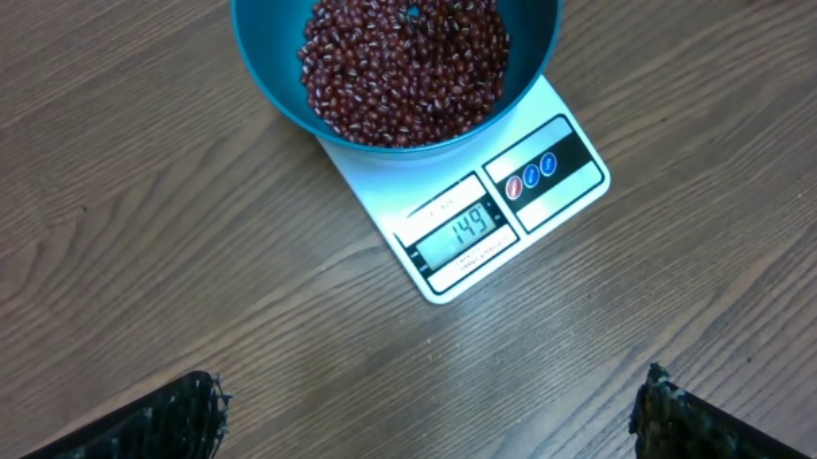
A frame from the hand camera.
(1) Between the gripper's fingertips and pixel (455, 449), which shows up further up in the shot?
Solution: In the shot, the gripper's fingertips appear further up.
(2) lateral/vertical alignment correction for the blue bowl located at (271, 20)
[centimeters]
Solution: Pointing the fingers straight at the blue bowl calls for a shift of 9.1 cm left and 7.7 cm up.
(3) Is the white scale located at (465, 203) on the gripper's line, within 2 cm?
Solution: No
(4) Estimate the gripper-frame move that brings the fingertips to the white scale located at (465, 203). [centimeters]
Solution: The TCP reaches the white scale located at (465, 203) after a tool-frame translation of 2.2 cm right, 3.2 cm down and 20.1 cm forward.
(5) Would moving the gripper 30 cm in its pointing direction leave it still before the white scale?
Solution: No
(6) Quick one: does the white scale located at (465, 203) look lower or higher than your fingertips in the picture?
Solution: The white scale located at (465, 203) is higher in the picture.
